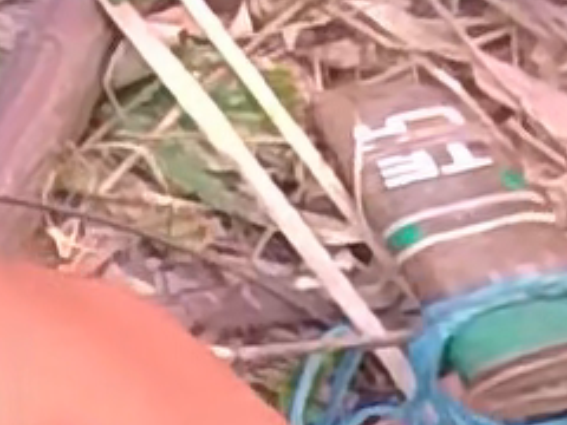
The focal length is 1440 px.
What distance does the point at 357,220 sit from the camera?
0.77 meters

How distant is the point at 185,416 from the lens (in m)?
0.34

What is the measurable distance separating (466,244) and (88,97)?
0.770 ft

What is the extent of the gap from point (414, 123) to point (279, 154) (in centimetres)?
7.8

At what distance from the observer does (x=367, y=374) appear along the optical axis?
0.76 m

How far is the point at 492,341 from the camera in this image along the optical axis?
0.67m

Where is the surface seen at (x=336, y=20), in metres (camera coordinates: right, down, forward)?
(0.032, -0.117, 0.879)

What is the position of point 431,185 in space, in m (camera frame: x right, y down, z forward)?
(0.077, -0.014, 0.762)

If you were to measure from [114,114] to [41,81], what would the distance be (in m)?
0.05

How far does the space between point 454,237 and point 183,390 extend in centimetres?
38.6

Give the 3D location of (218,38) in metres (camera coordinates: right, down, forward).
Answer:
(-0.039, -0.104, 0.857)

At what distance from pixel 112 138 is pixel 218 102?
7.7 cm

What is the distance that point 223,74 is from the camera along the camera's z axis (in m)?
0.86

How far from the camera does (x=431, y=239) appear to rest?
28.11 inches

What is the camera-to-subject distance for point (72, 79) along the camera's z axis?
799 millimetres

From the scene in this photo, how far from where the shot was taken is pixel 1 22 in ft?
2.94

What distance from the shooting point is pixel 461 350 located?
26.21 inches

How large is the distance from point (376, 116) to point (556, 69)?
0.13m
